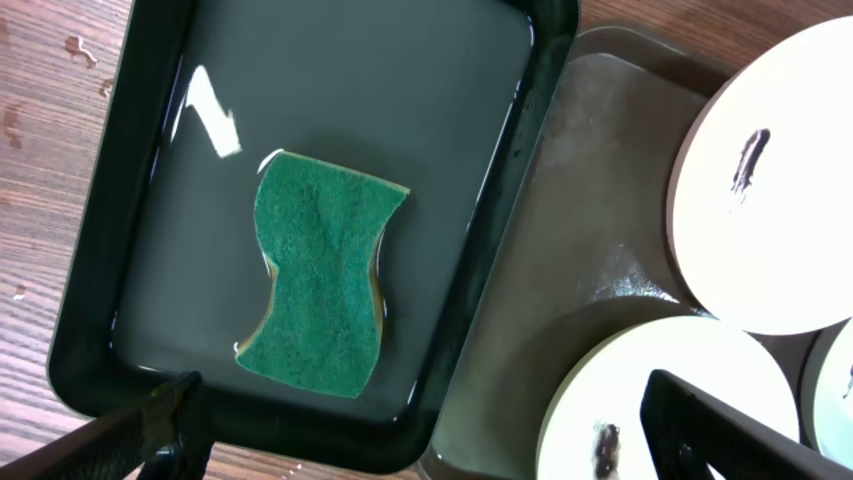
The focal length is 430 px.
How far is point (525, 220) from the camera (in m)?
0.257
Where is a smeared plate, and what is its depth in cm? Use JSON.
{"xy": [760, 204], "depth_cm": 26.7}
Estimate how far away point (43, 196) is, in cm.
22.0
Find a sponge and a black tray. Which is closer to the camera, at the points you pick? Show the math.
Sponge: at (327, 206), depth ≈ 21.0 cm
Black tray: at (152, 322), depth ≈ 23.4 cm
Depths: 21.0 < 23.4
Closer: sponge
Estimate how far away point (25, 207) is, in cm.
21.9
